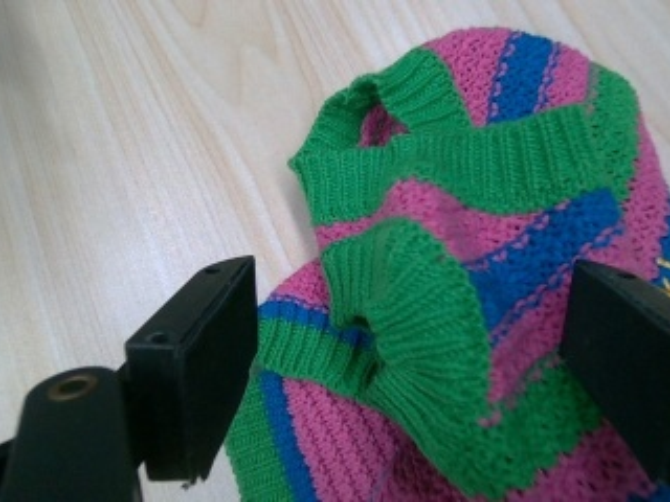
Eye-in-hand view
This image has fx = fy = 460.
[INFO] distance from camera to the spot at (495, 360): 3.9 in
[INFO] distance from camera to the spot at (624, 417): 2.8 in
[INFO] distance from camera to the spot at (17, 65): 7.9 in
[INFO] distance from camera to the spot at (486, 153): 4.6 in
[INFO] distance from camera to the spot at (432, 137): 5.0 in
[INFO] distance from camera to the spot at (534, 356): 3.4 in
